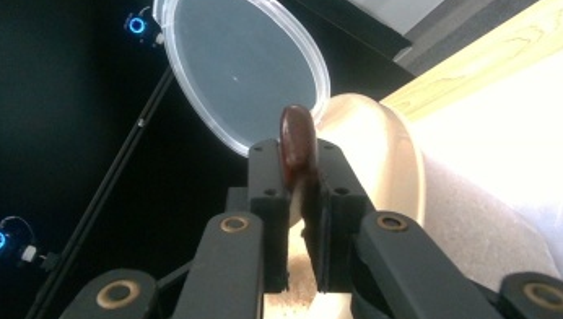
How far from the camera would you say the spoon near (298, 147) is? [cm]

Maybe 8.7 cm.

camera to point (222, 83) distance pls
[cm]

Somewhere near 26.6 cm.

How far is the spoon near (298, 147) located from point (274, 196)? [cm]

About 1.5 cm apart.

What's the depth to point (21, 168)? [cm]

It's roughly 102.0 cm from the lens.

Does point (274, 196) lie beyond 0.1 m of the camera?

no

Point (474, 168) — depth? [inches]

The camera is 12.3 in from point (474, 168).

